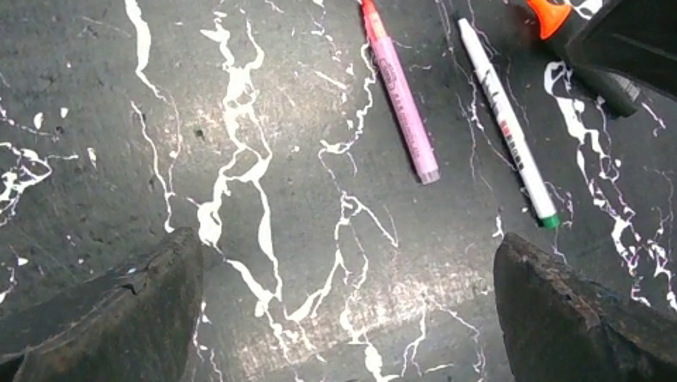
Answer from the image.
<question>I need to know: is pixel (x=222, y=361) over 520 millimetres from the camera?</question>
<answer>no</answer>
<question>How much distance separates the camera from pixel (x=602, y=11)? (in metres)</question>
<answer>roughly 0.264 metres</answer>
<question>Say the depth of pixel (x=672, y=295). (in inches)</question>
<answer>roughly 14.7 inches</answer>
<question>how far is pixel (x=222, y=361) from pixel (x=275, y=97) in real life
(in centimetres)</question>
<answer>roughly 13.4 centimetres</answer>
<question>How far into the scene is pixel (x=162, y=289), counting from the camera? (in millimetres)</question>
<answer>roughly 119 millimetres</answer>
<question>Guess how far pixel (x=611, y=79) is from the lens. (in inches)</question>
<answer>roughly 13.9 inches</answer>
